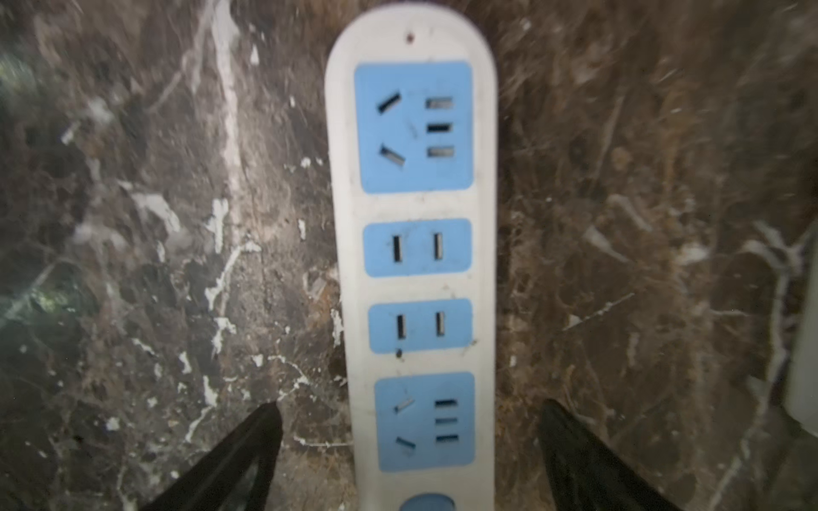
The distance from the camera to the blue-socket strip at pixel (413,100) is 8.2 centimeters.
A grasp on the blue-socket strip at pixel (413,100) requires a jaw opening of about 3.3 centimeters.
